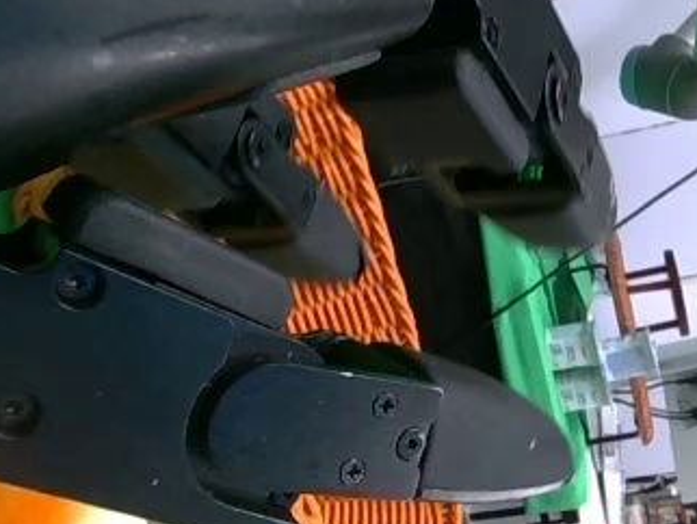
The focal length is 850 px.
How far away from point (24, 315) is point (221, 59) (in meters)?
0.032

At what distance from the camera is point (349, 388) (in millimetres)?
104

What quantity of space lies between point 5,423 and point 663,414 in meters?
1.435

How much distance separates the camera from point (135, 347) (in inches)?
3.63

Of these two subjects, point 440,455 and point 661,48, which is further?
point 661,48

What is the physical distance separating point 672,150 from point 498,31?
1945mm

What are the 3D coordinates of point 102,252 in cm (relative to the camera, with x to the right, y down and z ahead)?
(-2.5, -0.1, 9.1)

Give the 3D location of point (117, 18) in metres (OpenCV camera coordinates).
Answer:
(-0.017, -0.018, 0.067)

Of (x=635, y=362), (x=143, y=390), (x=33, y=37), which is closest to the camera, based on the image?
(x=33, y=37)

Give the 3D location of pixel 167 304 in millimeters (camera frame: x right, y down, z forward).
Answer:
(-19, 5, 94)

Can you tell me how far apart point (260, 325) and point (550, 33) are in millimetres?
71

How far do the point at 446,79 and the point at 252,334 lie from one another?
4.2 cm

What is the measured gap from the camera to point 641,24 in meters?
1.780

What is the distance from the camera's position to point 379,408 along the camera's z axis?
10.6 centimetres

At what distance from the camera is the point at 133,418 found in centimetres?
9.3

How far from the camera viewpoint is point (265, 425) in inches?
3.93

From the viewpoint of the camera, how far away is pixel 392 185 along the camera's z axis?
869 mm

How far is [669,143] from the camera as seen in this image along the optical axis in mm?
1901

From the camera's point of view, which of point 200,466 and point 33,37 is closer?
point 33,37

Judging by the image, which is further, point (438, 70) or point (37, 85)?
point (438, 70)

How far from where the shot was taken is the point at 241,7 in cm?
7.4

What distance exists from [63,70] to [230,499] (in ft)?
0.182

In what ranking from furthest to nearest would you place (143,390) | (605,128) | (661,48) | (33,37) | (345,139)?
(605,128)
(661,48)
(345,139)
(143,390)
(33,37)
